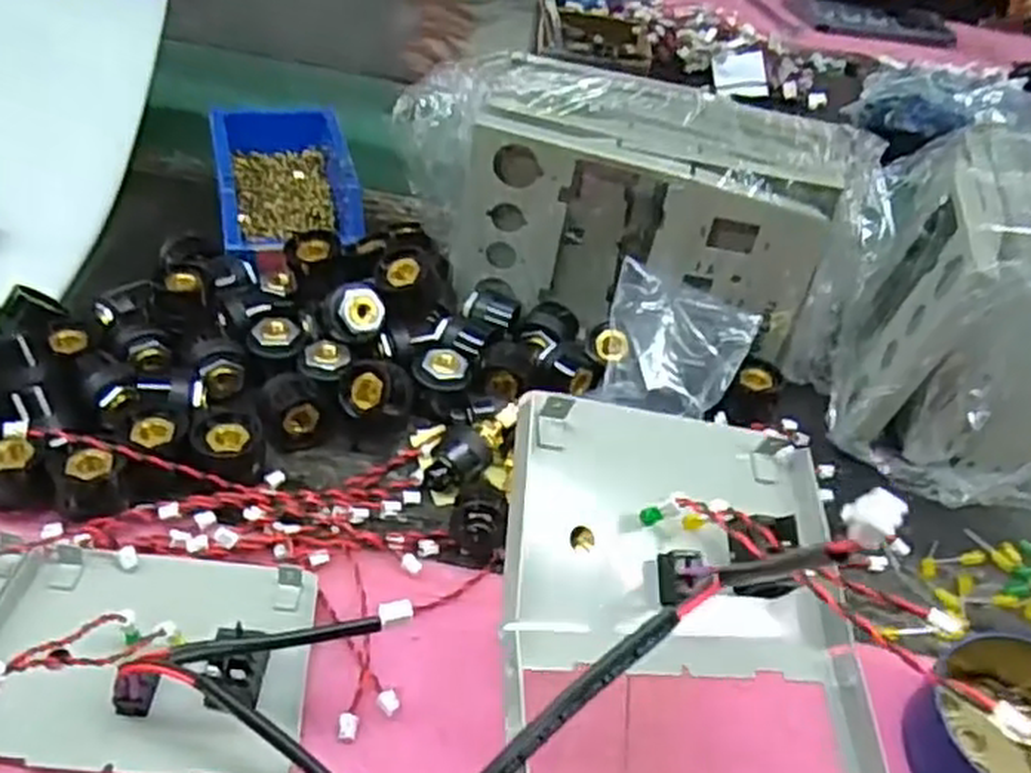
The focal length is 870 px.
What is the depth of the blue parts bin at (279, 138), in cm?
67.2
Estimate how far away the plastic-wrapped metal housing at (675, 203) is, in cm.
62.0
